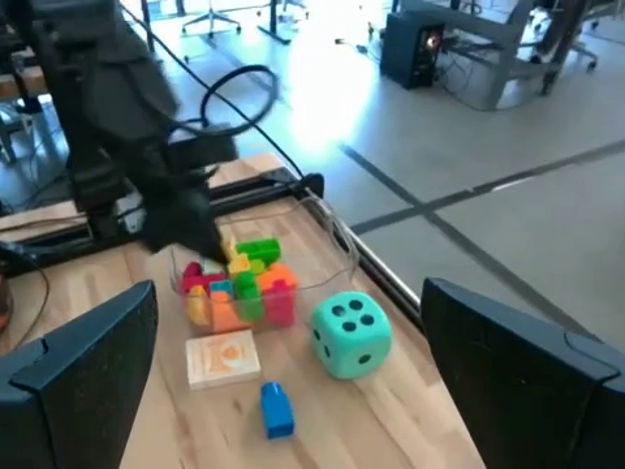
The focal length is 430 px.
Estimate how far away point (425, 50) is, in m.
3.420
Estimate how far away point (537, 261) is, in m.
1.946
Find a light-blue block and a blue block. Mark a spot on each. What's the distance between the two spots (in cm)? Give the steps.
Light-blue block: at (349, 321), depth ≈ 52.2 cm
Blue block: at (277, 412), depth ≈ 48.3 cm
Gap in the image plane ≈ 13.2 cm
Depth gap = 52.2 - 48.3 = 3.9 cm
Distance = √(gap in the image plane² + depth gap²) = √(13.2² + 3.9²) = 13.8 cm
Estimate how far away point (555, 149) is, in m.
2.739
